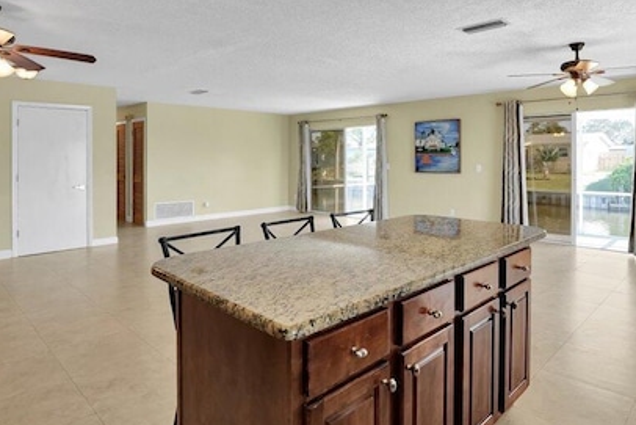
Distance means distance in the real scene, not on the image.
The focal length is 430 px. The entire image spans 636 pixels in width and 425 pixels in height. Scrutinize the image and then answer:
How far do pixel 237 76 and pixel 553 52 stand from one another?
3.79 meters

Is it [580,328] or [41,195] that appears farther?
[41,195]

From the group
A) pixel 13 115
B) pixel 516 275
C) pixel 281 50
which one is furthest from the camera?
pixel 13 115

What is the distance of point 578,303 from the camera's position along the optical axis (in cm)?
387

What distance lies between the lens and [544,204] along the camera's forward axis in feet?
21.2

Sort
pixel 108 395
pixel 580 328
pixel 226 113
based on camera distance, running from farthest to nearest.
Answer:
pixel 226 113
pixel 580 328
pixel 108 395

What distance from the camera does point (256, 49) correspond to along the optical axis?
422 centimetres

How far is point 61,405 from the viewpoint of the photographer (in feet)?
8.66

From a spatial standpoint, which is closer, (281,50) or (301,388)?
(301,388)

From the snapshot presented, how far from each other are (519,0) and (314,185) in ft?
25.0

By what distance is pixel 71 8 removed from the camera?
3.15 metres

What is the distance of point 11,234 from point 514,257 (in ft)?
21.4

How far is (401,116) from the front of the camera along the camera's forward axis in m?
8.21

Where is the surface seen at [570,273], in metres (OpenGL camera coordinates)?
(2.91, -0.69, -4.79)

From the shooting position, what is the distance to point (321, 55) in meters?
4.42

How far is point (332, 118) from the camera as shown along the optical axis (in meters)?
9.45

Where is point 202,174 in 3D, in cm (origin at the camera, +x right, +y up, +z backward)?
(-235, 83, -926)

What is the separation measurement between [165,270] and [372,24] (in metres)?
2.61

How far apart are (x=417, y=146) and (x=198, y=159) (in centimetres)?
449

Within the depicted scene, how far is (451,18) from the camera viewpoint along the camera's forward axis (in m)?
3.14

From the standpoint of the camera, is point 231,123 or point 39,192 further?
point 231,123

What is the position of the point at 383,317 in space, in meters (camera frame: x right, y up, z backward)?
(0.22, -0.33, -1.42)

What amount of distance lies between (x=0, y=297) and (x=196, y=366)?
13.1ft
